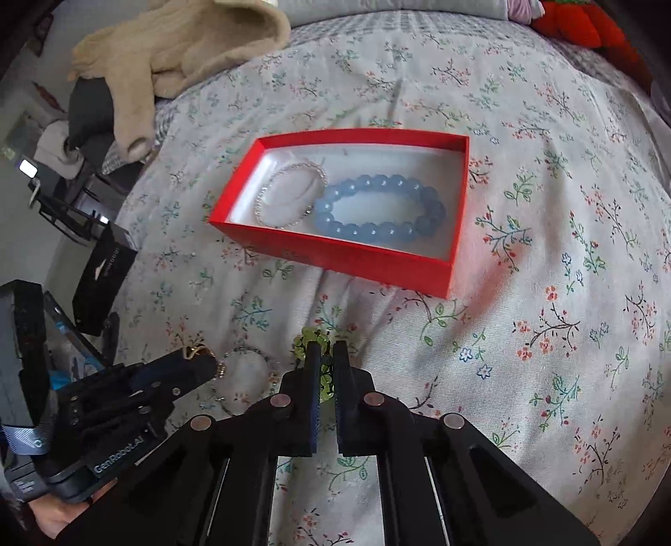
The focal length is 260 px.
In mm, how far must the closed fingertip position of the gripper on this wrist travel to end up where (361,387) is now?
43

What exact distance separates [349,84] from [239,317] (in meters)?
0.350

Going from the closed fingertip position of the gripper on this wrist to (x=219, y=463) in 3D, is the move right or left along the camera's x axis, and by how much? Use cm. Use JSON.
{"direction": "left", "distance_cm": 3.3}

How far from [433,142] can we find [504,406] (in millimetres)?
176

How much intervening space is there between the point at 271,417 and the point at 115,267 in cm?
40.2

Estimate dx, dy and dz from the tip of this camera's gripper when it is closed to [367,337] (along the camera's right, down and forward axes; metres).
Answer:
(0.025, -0.001, 0.036)

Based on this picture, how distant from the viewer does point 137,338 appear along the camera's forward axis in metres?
0.248

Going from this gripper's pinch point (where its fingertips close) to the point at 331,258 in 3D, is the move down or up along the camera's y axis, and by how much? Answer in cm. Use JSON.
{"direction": "up", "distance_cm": 5.3}

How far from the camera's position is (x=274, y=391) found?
180 mm

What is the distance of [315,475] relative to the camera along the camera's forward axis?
0.136 meters

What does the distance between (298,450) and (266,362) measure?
0.440 ft

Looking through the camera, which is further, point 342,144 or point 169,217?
point 169,217

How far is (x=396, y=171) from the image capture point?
0.157 meters

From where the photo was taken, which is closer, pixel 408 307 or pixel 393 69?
pixel 408 307

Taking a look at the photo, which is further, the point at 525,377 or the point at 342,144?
the point at 342,144

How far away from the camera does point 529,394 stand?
11.5cm

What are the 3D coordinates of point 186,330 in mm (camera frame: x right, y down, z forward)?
(-142, 48, 228)

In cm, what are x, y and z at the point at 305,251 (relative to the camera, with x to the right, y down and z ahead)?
(-1.5, -2.1, 17.1)

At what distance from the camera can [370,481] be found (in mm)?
123

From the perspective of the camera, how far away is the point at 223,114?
40.9cm

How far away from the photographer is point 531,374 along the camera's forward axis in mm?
119

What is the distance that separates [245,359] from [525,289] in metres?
0.216

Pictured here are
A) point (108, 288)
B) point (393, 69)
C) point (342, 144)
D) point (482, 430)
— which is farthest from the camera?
point (108, 288)

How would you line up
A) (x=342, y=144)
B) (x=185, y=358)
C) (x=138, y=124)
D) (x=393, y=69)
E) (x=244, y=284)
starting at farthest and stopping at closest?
(x=138, y=124), (x=393, y=69), (x=244, y=284), (x=342, y=144), (x=185, y=358)

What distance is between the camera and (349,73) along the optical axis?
0.291 meters

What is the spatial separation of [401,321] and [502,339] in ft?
0.228

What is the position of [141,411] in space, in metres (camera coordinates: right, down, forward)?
(-0.092, 0.064, 0.091)
